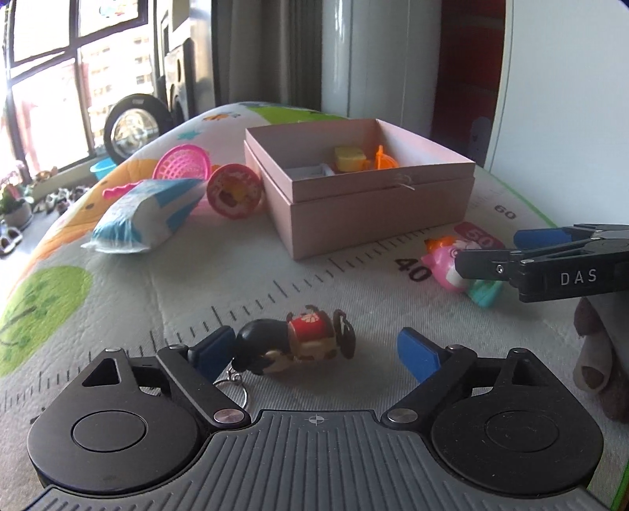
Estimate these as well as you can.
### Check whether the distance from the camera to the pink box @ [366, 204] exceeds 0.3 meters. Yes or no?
No.

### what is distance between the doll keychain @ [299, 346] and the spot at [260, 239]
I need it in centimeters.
About 14.5 centimeters.

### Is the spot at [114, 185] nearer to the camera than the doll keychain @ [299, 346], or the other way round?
The doll keychain @ [299, 346].

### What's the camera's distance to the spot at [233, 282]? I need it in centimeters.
About 21.7 centimeters.

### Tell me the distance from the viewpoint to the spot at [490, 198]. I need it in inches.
About 13.8 inches.

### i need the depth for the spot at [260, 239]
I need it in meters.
About 0.260 meters.

